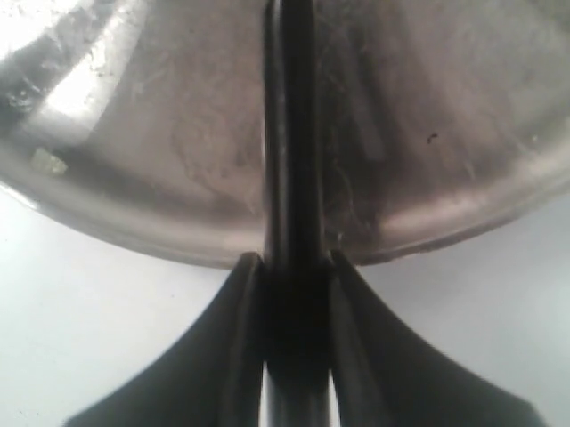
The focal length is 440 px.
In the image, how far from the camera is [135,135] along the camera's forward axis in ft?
0.427

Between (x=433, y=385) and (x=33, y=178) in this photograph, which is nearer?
(x=433, y=385)

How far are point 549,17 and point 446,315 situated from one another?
0.095m

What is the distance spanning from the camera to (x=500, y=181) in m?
0.129

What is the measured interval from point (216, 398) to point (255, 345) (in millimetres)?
39

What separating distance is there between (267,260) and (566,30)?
10.0cm

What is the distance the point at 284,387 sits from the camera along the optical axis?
110 millimetres

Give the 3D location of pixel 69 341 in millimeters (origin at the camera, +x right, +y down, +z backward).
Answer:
(-82, 56, -169)

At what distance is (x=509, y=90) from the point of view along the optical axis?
0.123 meters

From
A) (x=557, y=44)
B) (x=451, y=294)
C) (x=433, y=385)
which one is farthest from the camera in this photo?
(x=451, y=294)

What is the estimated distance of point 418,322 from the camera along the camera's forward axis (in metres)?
0.152

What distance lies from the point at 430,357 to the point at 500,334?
0.282 ft

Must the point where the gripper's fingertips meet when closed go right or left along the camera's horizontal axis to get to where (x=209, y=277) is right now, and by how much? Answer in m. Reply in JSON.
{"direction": "left", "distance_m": 0.028}

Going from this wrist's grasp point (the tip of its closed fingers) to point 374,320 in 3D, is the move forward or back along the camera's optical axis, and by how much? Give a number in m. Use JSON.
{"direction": "back", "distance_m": 0.028}

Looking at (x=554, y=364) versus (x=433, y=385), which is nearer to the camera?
(x=433, y=385)

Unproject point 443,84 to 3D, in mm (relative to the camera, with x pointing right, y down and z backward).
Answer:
(45, -31, -124)

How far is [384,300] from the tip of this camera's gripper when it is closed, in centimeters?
4.5

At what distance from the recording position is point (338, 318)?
0.102m

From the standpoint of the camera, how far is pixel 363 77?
4.93 inches

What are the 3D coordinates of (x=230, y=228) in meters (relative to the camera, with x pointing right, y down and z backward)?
(-0.017, 0.010, -0.136)

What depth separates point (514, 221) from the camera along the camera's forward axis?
0.139 m

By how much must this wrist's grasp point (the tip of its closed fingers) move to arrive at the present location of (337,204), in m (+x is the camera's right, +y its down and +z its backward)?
(0.015, -0.031, -0.016)

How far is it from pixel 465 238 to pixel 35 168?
0.427ft

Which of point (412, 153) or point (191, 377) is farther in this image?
point (412, 153)

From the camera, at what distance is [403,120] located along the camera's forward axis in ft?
0.420

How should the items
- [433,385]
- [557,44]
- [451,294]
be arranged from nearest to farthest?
1. [433,385]
2. [557,44]
3. [451,294]
